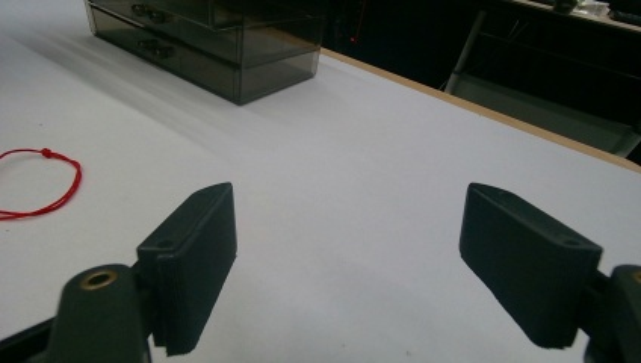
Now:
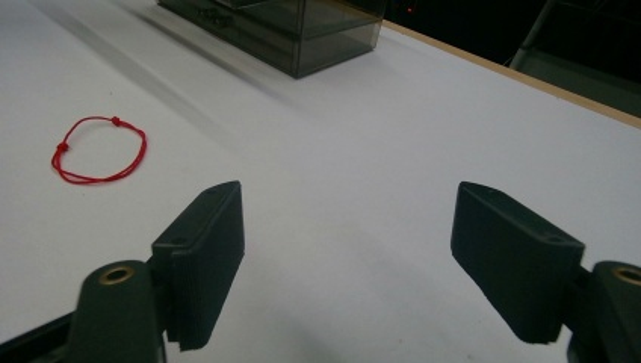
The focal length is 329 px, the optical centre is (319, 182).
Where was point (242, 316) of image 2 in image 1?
hidden
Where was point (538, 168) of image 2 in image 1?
[466, 177]
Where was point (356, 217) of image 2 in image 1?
[300, 232]
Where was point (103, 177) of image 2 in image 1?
[31, 211]
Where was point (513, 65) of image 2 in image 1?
[448, 88]
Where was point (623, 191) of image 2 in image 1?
[536, 193]
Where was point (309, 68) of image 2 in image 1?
[251, 95]
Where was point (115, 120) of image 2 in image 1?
[46, 151]
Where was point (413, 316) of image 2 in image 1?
[357, 322]
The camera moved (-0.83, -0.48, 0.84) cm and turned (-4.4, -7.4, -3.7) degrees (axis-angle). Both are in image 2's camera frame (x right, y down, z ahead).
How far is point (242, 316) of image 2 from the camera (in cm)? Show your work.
In image 1: hidden, so can't triangulate
Depth: about 13.5 cm
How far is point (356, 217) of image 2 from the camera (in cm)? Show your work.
In image 1: (300, 232)
Lens distortion: small
Corrected for the turn = (300, 232) rotated by (4.4, 7.4, 3.7) degrees = (340, 206)
Shift in x = 340 - 356 = -16 px
Pixels from centre = 340 - 319 = 21 px
Depth = (focal length * move right - pixels from centre * move ahead) / shift = (329 * (-0.83) - 21 * 0.84) / (-16) = (-273.07 - 17.64) / (-16) = -290.71 / (-16) = 18.2 cm
